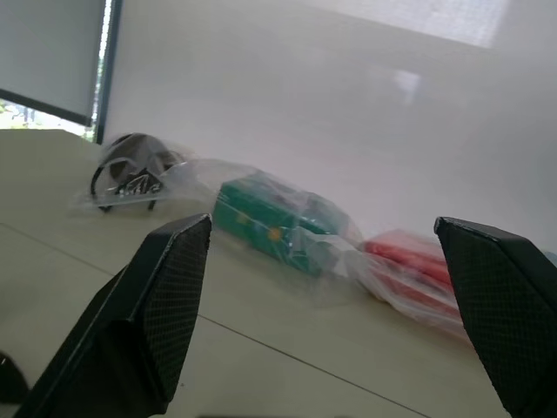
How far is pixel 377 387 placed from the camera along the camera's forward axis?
0.296 m

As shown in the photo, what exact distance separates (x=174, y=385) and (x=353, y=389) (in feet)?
0.852

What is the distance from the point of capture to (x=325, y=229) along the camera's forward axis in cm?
46.6

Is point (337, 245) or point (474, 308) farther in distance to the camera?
point (337, 245)

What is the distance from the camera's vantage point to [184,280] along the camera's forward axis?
7.8 cm

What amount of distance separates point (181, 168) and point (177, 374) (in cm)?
44.4

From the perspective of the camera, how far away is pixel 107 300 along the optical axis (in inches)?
2.44

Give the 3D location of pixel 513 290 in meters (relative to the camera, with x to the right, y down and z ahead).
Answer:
(0.048, 0.016, 0.069)

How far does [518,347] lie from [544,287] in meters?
0.013

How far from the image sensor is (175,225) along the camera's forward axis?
0.291ft

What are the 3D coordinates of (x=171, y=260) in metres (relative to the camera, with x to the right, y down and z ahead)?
(-0.021, 0.011, 0.072)

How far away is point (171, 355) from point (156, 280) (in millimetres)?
18

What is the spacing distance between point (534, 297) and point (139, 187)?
47.8 cm

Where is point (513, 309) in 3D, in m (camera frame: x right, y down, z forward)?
(0.048, 0.020, 0.068)

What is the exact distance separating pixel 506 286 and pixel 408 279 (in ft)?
1.238

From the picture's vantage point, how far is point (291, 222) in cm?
46.3

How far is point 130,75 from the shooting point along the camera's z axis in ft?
2.717

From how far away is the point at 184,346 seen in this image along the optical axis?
7.9cm

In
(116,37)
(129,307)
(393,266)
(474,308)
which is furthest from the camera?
(116,37)

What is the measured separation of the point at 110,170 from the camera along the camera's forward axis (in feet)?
1.584

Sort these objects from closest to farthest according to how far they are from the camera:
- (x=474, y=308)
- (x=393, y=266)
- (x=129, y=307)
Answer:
(x=129, y=307) < (x=474, y=308) < (x=393, y=266)

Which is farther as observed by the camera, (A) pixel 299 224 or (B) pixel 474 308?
(A) pixel 299 224

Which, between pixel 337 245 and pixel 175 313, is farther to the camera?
pixel 337 245
